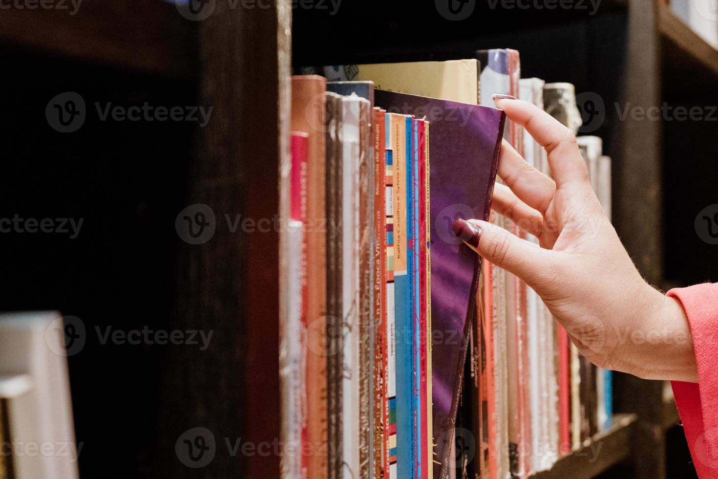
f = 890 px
| the red book seen at (x=563, y=391) camera depth | 53 centimetres |
| farthest of point (x=271, y=293) and the blue book seen at (x=608, y=396) | The blue book seen at (x=608, y=396) |
| point (x=531, y=60) distance to camera | 62 centimetres |
| estimated 3D distance, point (x=531, y=60) to the blue book seen at (x=608, y=396) | 23 centimetres |
| the red book seen at (x=563, y=391)–point (x=158, y=230) distance | 30 centimetres |
| point (x=158, y=230) z-depth | 33 centimetres |
| sensor-to-point (x=201, y=135) distance | 31 centimetres |
